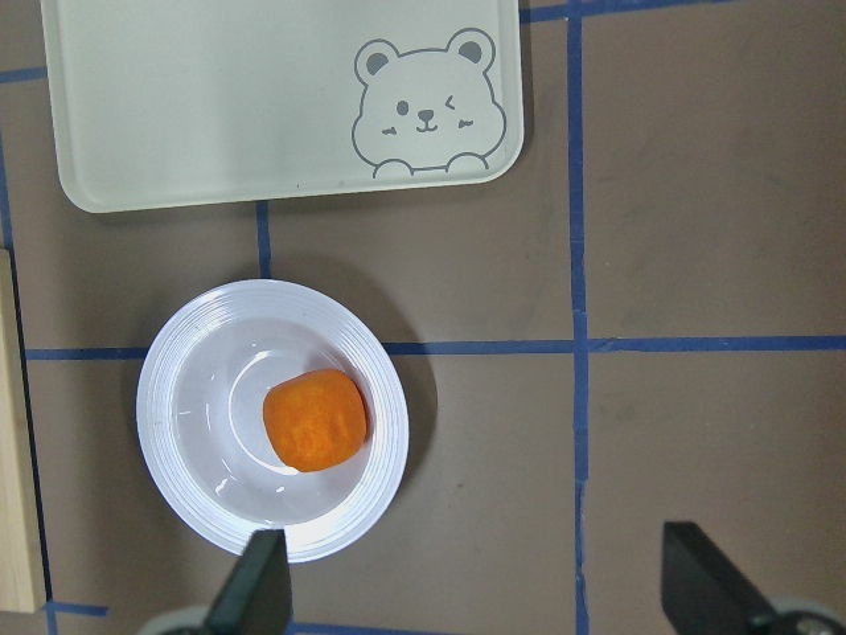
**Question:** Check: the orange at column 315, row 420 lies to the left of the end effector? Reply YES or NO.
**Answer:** YES

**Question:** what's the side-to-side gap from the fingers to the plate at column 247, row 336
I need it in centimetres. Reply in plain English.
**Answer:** The lateral move that lines the hand up with the plate at column 247, row 336 is 15.3 cm to the left.

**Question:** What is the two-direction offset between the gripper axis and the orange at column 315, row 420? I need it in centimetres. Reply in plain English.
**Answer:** The sideways and vertical offset from the gripper's axis to the orange at column 315, row 420 is 8.9 cm to the left and 4.2 cm down.

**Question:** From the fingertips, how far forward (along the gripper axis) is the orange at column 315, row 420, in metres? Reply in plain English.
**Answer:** The gripper's remaining advance to be level with the orange at column 315, row 420 is 0.261 m.

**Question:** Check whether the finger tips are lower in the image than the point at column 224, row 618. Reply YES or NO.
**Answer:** NO.

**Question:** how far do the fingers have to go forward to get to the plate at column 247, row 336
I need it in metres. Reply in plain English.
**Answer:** Counting only the direction the gripper points, the plate at column 247, row 336 is ahead of the jaw tips by 0.324 m.

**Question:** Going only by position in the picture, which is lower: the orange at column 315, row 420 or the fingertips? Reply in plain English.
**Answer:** The fingertips are lower in the picture.

